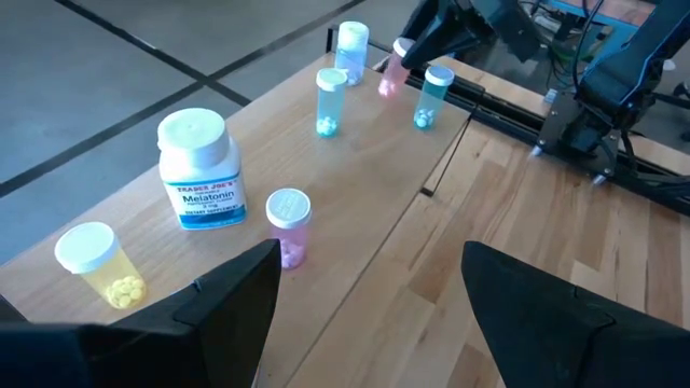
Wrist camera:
[request] Would the left-right distance between the greenish bottle at [431, 96] and the pink bottle at [287, 225] start shrinking if the greenish bottle at [431, 96] rolled toward the right of the picture?
Options: no | yes
[reply] no
[request] If the pale yellow bottle at [102, 264] and the pink bottle at [287, 225] traded places, would the pale yellow bottle at [102, 264] then be on the left or right of the pink bottle at [287, 225] in the photo?
Options: left | right
[reply] right
[request] If the greenish bottle at [431, 96] were moved slightly rightward in the frame, would it get farther from the pale yellow bottle at [102, 264] in the image?
Options: yes | no
[reply] yes
[request] If a pan meant to centre the larger white bottle at [199, 174] went the wrong way, which edge of the view would the larger white bottle at [199, 174] drift toward, left or right?
Options: right | left
[reply] left
[request] Which side of the frame, right or left, holds the larger white bottle at [199, 174]?
Options: left | right
[reply] left
